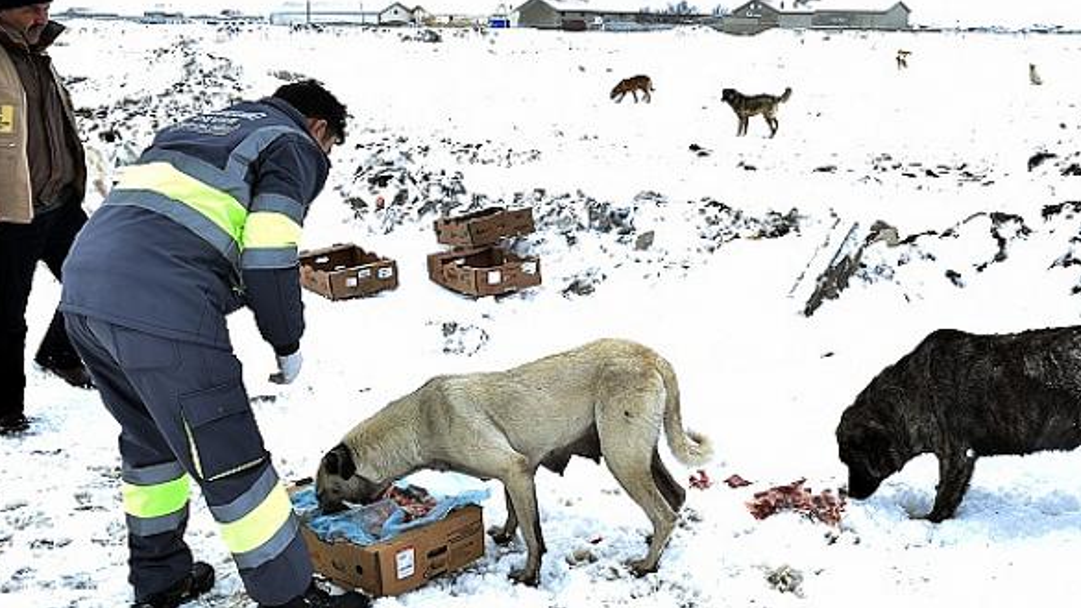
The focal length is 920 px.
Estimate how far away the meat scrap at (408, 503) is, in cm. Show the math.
Endpoints: (395, 486), (425, 516)
Actual span: about 25.9 cm
Span in pixels = sqrt((425 - 395)^2 + (516 - 486)^2) = 42 px
Depth = focal length * actual span / span in pixels = 920 * 25.9 / 42 = 567.3 cm
